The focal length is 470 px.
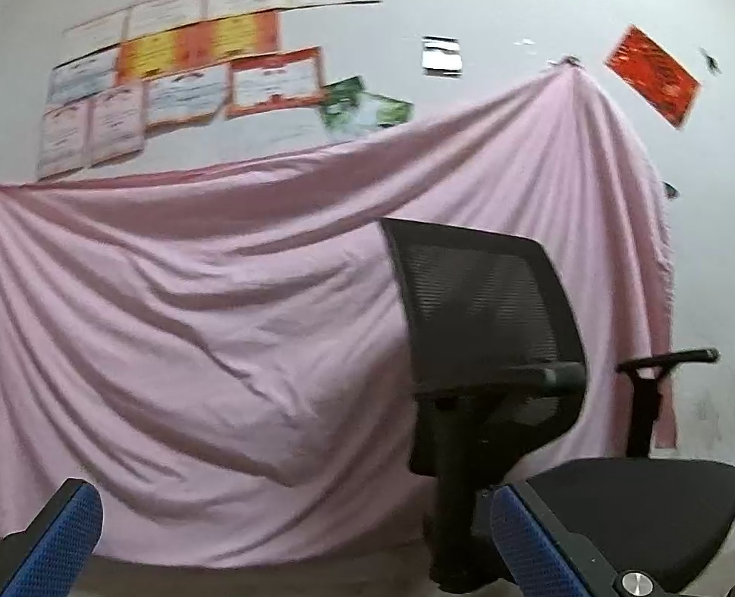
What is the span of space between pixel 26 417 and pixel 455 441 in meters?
1.087

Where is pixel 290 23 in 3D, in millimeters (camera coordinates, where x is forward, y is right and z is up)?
(1254, -201, 860)

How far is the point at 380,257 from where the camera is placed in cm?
110.2

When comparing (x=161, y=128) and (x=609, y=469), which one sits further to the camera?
(x=161, y=128)

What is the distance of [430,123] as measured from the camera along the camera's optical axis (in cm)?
114.1

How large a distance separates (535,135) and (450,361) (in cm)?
79.7

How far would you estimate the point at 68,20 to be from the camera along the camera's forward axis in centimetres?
128.4

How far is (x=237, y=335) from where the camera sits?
1.061 meters

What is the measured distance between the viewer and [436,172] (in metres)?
1.148

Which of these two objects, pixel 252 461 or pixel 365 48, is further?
pixel 365 48

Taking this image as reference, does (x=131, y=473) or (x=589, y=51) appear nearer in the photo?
(x=131, y=473)

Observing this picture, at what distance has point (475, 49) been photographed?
124.8cm

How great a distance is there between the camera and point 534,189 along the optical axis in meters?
1.144

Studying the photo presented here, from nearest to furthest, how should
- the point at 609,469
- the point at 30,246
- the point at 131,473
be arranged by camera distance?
the point at 609,469 → the point at 131,473 → the point at 30,246

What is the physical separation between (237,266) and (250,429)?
388 mm

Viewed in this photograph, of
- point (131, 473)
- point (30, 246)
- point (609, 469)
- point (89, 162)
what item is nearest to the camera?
point (609, 469)

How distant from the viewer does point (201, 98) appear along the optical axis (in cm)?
121.1

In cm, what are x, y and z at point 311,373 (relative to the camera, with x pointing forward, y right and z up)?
(103.6, -12.5, -17.0)

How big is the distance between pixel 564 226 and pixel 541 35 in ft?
2.214

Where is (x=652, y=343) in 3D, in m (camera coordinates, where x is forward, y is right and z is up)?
(0.985, 0.706, -0.087)

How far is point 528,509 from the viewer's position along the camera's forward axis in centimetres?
10.0

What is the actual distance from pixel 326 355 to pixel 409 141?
0.569 m

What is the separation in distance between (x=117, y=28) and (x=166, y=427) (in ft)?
4.473
